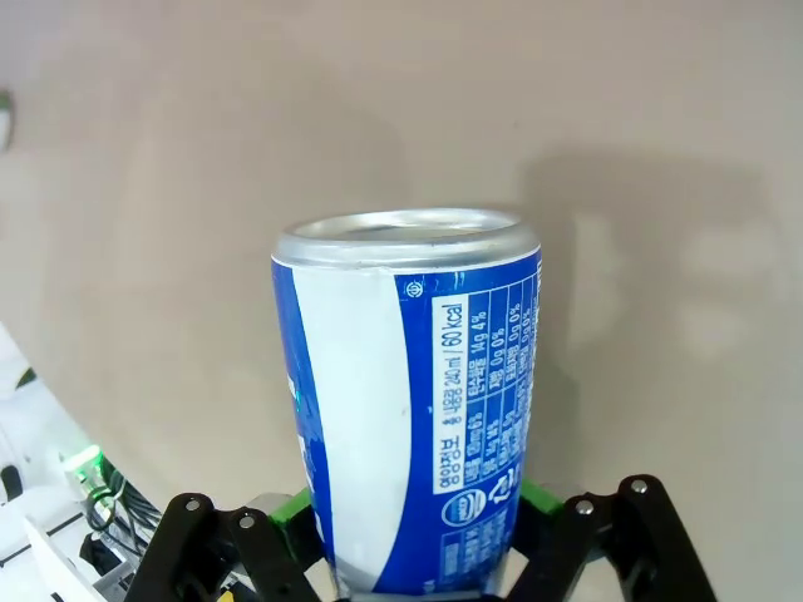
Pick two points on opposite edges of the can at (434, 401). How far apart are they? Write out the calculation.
True span ≈ 4.7 cm
Endpoints: (294, 401), (530, 401)
Span in pixels = 530 - 294 = 236 px
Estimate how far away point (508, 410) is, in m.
0.084
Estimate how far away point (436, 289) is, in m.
0.072
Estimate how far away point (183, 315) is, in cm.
20.8
